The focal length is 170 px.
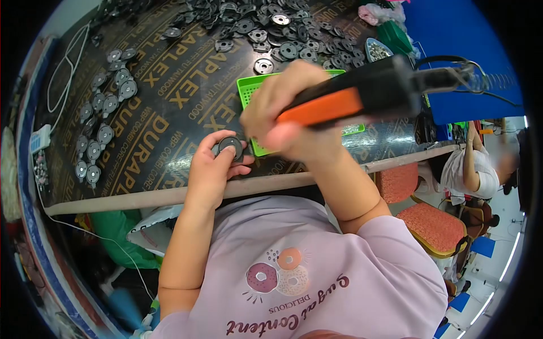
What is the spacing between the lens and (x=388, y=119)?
38.8 centimetres

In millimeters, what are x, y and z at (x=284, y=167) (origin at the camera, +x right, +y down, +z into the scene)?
(35, -10, 340)

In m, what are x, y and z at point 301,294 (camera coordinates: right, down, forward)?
(0.046, 0.158, 0.182)

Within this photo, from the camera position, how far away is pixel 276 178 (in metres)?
0.33

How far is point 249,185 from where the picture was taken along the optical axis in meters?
0.32

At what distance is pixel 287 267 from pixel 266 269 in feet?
0.10

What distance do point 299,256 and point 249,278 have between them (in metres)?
0.07

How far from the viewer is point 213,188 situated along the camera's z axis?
245mm

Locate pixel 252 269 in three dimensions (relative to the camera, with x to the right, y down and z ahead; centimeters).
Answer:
(-1.8, 13.2, 21.0)

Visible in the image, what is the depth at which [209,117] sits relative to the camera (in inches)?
12.28

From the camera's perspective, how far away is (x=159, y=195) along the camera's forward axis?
0.967ft

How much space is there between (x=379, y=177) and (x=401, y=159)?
0.43 metres

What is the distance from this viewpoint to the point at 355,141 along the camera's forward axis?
370 mm

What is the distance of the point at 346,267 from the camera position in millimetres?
171

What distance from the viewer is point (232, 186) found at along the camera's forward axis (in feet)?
1.04

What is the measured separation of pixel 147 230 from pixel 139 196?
15.18 inches
